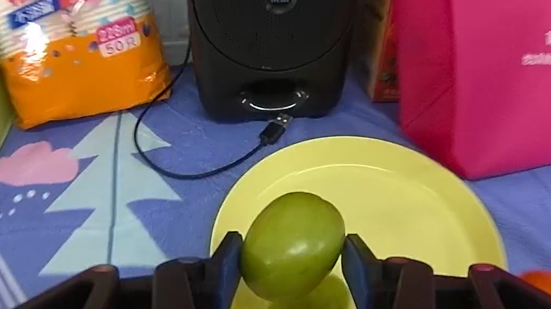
> To tow the yellow plate at 402,202 toward the nearer side edge of the picture, do you pull it right?
yes
> Suppose I mirror this picture across its vertical axis. Would the yellow plate at 402,202 then appear on the right or left?
left
